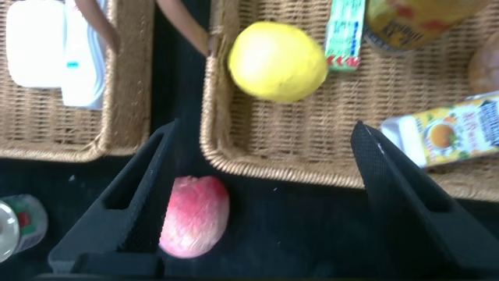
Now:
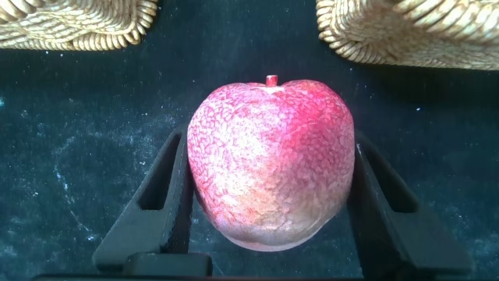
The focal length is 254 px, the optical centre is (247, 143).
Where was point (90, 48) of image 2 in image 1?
[117, 154]
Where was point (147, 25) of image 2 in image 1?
[144, 144]
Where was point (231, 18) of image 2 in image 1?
[182, 142]
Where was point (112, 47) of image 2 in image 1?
[128, 154]
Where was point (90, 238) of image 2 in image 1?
hidden
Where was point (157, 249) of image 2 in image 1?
on the gripper
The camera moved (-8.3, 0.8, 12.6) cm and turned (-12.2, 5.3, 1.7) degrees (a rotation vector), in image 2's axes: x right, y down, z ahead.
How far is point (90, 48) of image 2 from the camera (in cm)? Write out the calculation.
Match in image 1: (117, 154)
Lens distortion: small
Corrected for the turn = (117, 154) rotated by (12.2, -5.3, -1.7) degrees = (83, 103)
Shift in y = 103 - 48 = 55 px
Pixels from centre = 103 - 143 = -40 px
Depth = (focal length * move down - pixels from centre * move ahead) / shift = (254 * 0.8 - (-40) * 12.6) / 55 = (203.2 - (-504)) / 55 = 707.2 / 55 = 12.9 cm
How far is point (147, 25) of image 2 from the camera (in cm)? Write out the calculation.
Match in image 1: (144, 144)
Lens distortion: small
Corrected for the turn = (144, 144) rotated by (12.2, -5.3, -1.7) degrees = (112, 92)
Shift in y = 92 - 25 = 67 px
Pixels from centre = 92 - 143 = -51 px
Depth = (focal length * move down - pixels from centre * move ahead) / shift = (254 * 0.8 - (-51) * 12.6) / 67 = (203.2 - (-642.6)) / 67 = 845.8 / 67 = 12.6 cm
